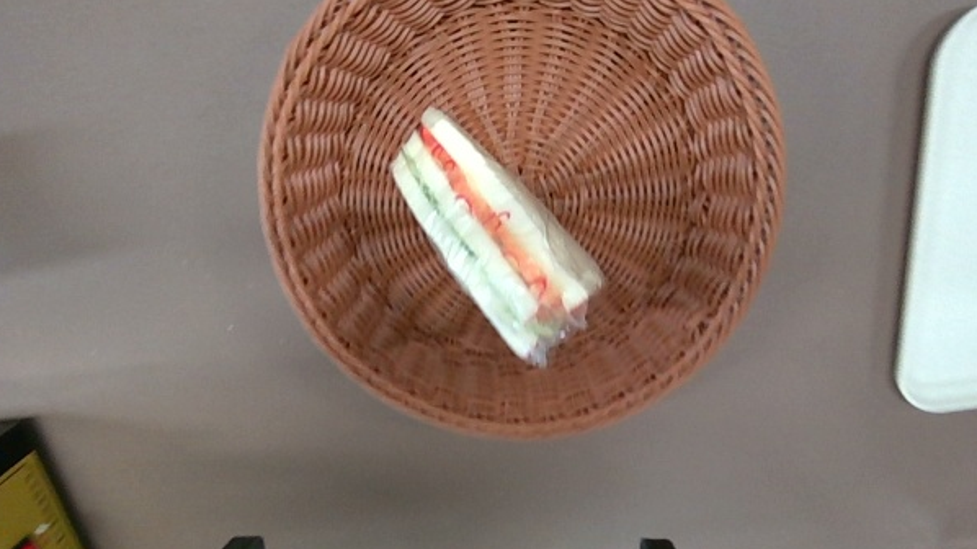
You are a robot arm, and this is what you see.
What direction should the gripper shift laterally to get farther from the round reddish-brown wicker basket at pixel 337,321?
right
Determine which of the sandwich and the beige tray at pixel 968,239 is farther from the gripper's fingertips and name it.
the beige tray
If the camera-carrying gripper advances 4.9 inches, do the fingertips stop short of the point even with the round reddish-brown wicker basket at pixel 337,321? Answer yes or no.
yes
